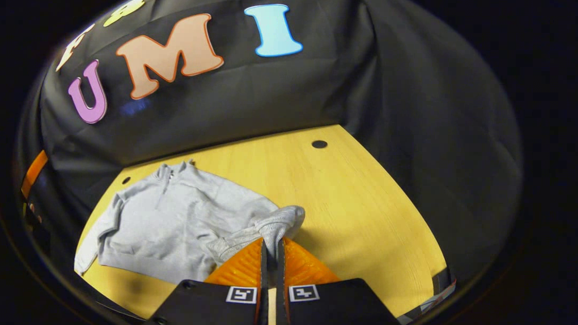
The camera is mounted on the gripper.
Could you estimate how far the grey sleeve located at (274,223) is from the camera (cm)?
14.3 cm.
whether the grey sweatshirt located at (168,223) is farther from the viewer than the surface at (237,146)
Nope.
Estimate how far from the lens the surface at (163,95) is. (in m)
0.445 m.
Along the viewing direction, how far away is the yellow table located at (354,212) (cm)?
33.3 cm.
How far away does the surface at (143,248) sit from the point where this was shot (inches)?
9.5 in.
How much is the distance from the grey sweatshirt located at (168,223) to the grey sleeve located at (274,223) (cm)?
34.4 cm.
